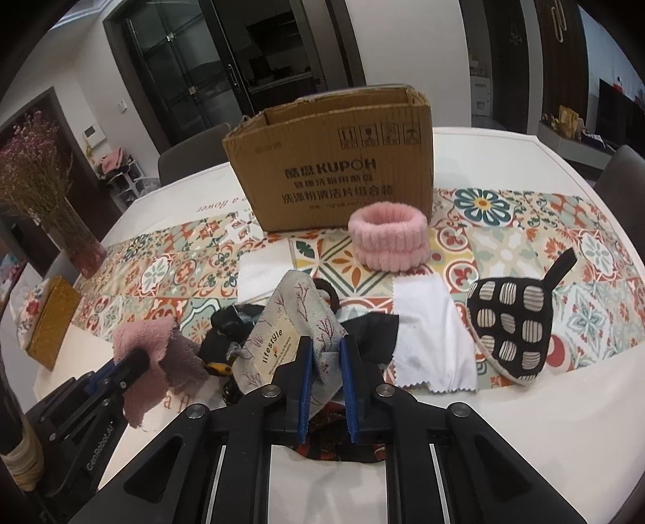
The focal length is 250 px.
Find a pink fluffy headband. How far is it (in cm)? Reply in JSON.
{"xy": [388, 233], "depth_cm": 22.5}
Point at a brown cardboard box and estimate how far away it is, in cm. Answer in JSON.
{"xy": [314, 159], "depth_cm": 24.0}
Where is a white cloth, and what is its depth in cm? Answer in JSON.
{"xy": [435, 346], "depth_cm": 19.0}
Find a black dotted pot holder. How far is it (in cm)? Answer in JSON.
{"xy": [509, 312], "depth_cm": 14.6}
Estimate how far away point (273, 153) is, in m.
0.239
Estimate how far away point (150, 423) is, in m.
0.198
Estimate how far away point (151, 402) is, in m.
0.151
